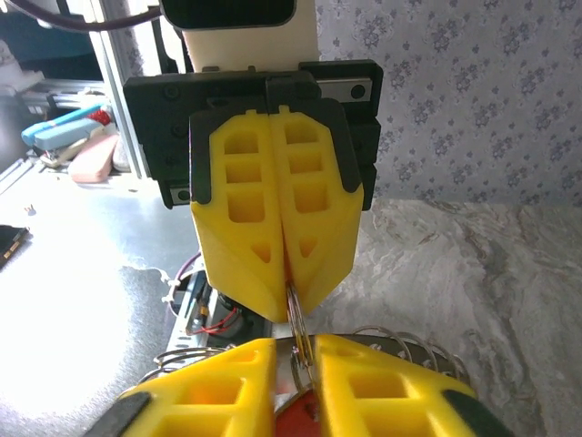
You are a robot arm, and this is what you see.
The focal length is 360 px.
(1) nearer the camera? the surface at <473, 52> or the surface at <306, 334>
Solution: The surface at <306, 334>.
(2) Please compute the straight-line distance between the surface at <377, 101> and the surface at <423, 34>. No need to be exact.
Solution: About 52 centimeters.
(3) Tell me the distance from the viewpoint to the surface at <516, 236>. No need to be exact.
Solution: About 64 centimeters.
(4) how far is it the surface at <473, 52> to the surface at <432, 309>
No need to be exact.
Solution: About 43 centimeters.
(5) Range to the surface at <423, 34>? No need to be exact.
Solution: About 58 centimeters.
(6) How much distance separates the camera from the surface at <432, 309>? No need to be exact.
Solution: About 51 centimeters.
